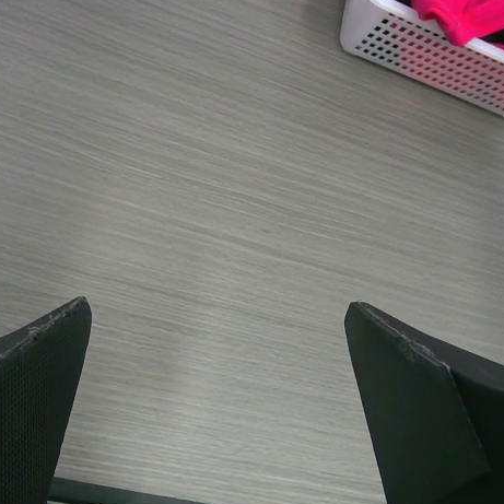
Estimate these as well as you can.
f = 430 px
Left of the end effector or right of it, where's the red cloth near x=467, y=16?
right
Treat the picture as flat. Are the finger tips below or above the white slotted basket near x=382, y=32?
Below.
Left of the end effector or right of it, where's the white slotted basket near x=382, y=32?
right
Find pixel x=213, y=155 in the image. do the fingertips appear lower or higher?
Lower.
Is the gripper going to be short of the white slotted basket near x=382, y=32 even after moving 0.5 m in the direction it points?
No.
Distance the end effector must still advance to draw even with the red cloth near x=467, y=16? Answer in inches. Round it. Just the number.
14
